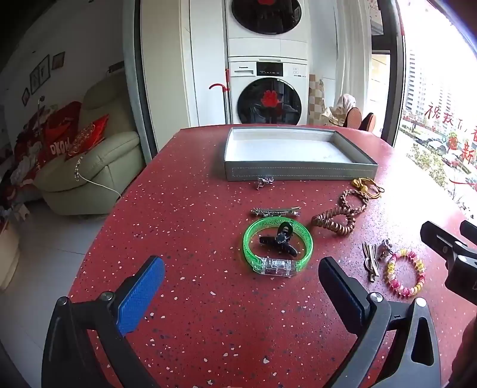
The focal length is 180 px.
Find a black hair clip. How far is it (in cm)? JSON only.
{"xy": [285, 229], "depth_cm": 19.2}
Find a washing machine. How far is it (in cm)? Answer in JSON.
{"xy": [269, 89], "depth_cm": 115.5}
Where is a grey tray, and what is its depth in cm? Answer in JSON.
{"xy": [280, 152], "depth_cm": 38.1}
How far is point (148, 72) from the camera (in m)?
0.805
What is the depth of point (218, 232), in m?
0.219
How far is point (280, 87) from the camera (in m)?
1.141
